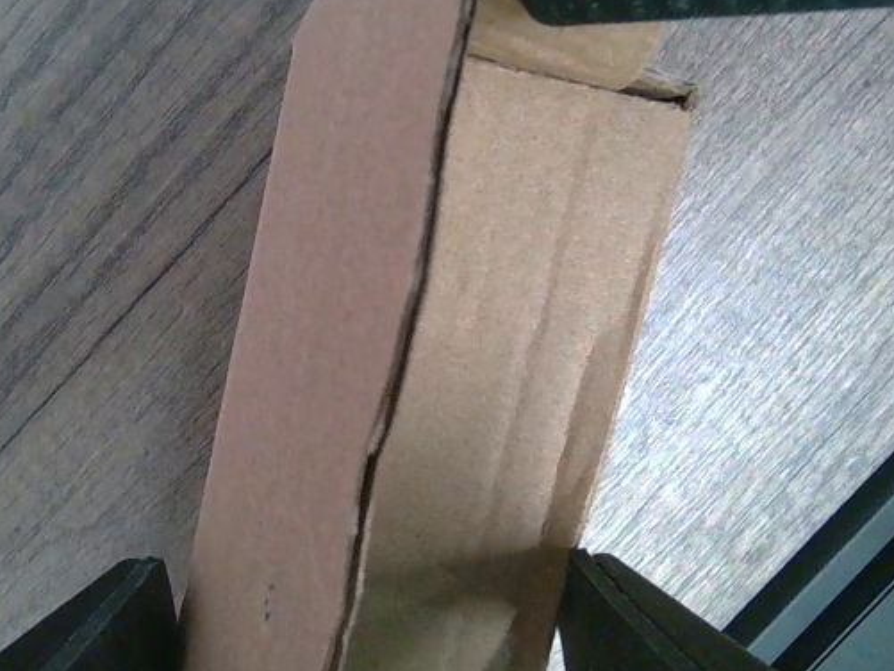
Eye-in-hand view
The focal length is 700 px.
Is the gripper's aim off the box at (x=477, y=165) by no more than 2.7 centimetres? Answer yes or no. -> No
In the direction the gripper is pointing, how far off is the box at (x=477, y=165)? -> 6 millimetres
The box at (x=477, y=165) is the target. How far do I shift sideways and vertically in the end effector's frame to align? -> Right 12 millimetres, then up 57 millimetres
